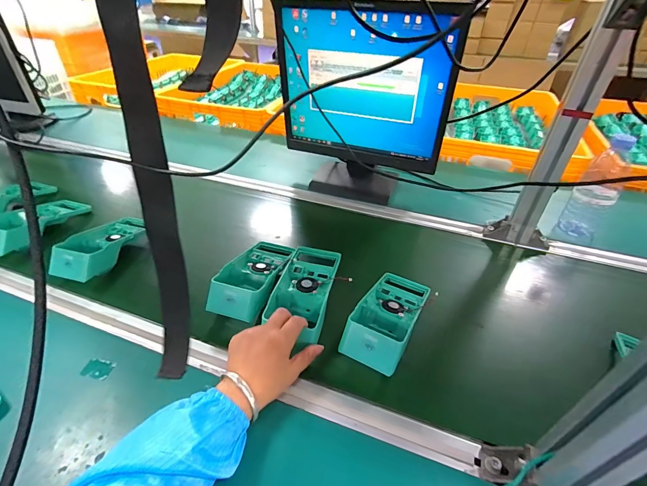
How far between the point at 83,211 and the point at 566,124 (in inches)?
36.49

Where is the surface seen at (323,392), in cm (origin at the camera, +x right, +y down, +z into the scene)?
(0.0, 18.8, 42.0)

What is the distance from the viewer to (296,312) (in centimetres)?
51.8

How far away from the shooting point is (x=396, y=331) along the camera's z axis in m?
0.49

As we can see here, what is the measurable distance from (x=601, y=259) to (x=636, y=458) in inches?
18.03

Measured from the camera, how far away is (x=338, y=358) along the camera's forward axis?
0.46m

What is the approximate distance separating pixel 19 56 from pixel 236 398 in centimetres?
116.8

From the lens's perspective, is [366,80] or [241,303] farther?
[366,80]

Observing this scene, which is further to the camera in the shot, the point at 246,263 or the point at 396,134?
the point at 396,134

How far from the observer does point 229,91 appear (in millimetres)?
1521

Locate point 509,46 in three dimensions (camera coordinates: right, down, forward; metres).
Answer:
(1.245, -1.309, 2.235)

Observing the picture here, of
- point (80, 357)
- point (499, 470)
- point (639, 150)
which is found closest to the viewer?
point (499, 470)

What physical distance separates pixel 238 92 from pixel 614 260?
149.9cm

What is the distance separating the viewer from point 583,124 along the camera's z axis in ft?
1.67

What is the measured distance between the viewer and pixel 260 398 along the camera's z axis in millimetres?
383

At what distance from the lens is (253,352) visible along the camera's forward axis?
0.40 m

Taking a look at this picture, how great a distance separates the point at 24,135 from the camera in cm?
103.3

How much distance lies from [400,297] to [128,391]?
40.5 centimetres

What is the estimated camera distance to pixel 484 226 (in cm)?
69.4

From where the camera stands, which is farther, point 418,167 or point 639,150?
point 639,150

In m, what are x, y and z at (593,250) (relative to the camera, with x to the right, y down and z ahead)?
(0.507, 0.013, 0.629)

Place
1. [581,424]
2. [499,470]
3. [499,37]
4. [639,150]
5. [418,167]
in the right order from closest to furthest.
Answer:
[581,424] < [499,470] < [418,167] < [639,150] < [499,37]

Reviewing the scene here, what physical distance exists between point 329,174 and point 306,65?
0.26m
